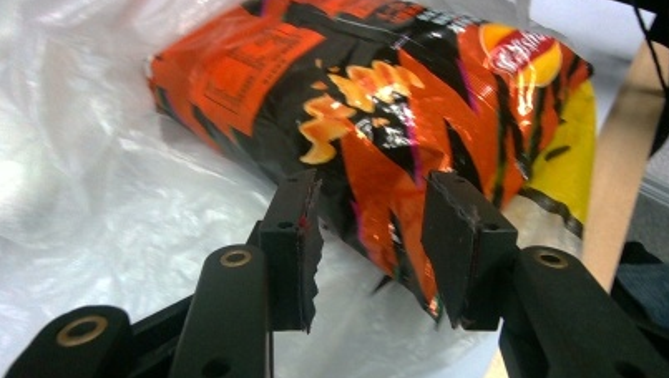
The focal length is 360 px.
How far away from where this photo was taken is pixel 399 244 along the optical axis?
0.14m

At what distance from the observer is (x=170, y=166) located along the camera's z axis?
208 mm

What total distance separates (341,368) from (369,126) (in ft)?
0.33

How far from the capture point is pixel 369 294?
172 millimetres

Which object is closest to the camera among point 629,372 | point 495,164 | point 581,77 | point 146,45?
point 629,372

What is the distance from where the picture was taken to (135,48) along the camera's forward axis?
277mm

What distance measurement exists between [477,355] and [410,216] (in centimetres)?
7.6

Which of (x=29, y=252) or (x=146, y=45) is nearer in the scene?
(x=29, y=252)

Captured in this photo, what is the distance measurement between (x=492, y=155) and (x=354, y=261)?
8.2cm

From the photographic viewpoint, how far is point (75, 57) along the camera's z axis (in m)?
0.27

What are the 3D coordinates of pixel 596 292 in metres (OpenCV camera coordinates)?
(0.045, 0.018, 0.061)

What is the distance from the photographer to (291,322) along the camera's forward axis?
0.261 ft

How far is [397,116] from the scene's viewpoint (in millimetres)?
140

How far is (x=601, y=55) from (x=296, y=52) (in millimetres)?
289

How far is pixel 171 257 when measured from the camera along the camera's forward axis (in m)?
0.17

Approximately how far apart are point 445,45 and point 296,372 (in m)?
0.16

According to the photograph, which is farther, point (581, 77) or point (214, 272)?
point (581, 77)

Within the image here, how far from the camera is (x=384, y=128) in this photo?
5.42 inches

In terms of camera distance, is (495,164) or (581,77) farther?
(581,77)

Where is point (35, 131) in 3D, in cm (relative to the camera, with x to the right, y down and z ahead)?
(-18.0, -3.4, 21.7)

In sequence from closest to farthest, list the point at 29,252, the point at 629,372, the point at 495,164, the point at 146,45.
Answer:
the point at 629,372 < the point at 495,164 < the point at 29,252 < the point at 146,45

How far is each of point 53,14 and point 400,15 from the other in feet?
0.98

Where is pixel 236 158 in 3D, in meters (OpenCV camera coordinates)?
(-0.051, -0.016, 0.189)
